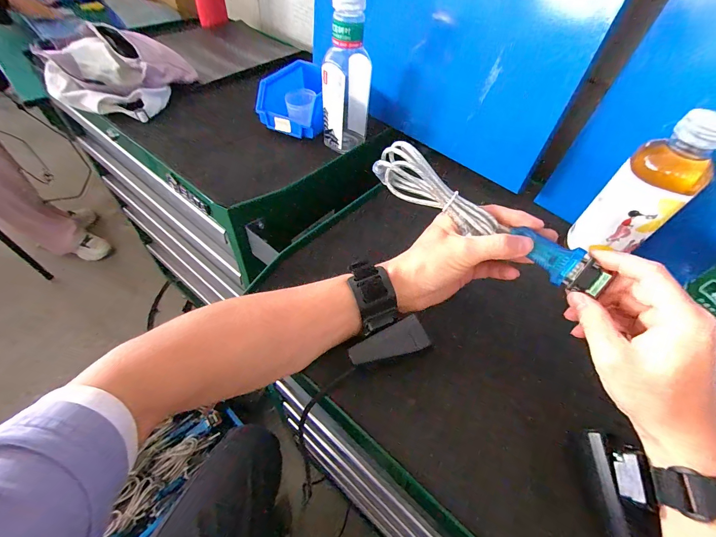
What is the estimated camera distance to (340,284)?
28.1 centimetres

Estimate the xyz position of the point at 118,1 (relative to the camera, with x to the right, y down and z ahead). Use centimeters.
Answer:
(-79.9, -89.1, 107.2)

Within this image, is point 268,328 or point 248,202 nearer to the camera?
point 268,328

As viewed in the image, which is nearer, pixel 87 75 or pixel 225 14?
pixel 87 75

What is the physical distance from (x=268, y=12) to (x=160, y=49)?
45.2 cm

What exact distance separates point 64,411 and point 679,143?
537mm

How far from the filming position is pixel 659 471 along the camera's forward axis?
0.714 ft

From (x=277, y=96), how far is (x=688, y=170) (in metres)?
0.548

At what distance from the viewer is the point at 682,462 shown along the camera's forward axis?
20.7 centimetres

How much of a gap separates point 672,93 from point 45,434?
2.105 feet

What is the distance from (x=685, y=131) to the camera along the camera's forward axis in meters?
0.300

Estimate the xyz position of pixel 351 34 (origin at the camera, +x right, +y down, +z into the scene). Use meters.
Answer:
(-0.008, -0.305, 0.419)

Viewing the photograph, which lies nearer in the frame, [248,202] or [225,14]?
[248,202]

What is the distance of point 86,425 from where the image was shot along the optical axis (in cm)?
19.7

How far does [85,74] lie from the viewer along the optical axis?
500 millimetres

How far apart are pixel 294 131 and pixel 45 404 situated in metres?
0.453

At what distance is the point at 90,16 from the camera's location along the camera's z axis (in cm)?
129.2

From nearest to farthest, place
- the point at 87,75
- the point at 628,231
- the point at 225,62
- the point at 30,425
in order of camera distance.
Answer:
the point at 30,425
the point at 628,231
the point at 87,75
the point at 225,62

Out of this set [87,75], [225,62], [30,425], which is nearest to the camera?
[30,425]

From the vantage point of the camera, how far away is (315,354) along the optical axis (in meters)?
0.283

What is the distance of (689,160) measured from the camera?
313mm

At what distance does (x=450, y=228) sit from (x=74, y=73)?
0.623 meters

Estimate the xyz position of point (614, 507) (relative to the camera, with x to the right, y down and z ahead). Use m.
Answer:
(0.181, 0.169, 0.226)
